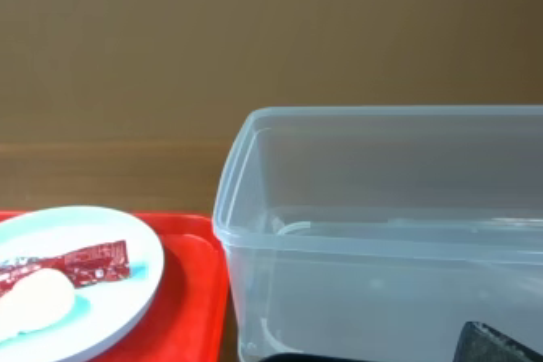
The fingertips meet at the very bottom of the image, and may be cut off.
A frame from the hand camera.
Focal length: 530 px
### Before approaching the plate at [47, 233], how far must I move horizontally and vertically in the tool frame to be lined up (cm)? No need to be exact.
It's 13cm to the left and 18cm down.

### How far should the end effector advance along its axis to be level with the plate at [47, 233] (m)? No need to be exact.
0.31m in the pointing direction.

